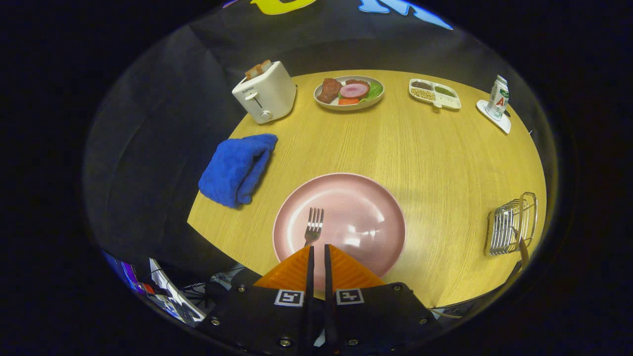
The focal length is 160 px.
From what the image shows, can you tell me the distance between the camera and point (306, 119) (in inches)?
16.12

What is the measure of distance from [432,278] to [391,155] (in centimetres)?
26.8

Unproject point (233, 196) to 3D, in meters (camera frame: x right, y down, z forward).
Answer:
(-0.176, 0.028, 0.292)

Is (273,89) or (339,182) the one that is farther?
(273,89)

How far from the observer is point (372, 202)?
0.25 metres

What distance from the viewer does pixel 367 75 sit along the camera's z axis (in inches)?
18.58

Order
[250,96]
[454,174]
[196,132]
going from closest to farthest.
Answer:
1. [454,174]
2. [250,96]
3. [196,132]

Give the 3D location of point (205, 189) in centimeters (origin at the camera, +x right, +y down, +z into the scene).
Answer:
(-28.0, 1.4, 32.3)

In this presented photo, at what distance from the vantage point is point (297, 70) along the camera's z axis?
1.960 feet

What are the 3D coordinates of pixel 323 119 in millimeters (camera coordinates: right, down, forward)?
(8, -192, 389)

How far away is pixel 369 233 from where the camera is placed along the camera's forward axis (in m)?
0.23

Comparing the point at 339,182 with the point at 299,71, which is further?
the point at 299,71

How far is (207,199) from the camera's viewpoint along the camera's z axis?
0.38 metres

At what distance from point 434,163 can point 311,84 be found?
1.797ft

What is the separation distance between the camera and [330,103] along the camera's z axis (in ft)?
1.33

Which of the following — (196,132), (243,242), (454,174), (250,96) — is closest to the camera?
(454,174)

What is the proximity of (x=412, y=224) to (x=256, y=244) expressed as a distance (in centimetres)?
28.0

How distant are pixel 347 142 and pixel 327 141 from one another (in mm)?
46

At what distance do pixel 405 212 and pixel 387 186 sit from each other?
0.198 ft

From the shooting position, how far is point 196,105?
21.68 inches

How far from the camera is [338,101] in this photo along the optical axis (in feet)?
1.31

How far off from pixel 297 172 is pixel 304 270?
252mm

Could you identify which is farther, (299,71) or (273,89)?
(299,71)
